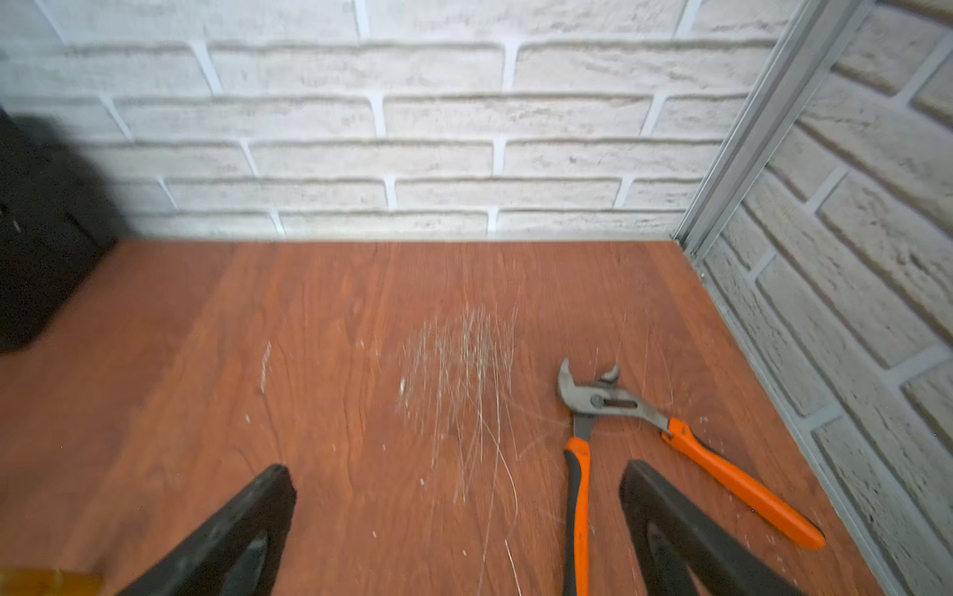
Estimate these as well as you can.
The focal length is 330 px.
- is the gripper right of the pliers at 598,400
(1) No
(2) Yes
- (1)
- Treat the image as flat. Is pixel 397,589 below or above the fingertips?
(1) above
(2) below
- (2)
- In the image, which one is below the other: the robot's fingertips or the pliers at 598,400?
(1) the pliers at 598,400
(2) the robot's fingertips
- (2)
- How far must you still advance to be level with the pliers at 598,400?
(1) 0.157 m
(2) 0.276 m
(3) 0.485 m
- (1)
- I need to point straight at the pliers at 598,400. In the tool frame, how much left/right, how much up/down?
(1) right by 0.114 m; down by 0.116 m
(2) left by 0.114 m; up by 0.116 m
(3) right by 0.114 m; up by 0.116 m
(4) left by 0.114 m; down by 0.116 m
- (1)
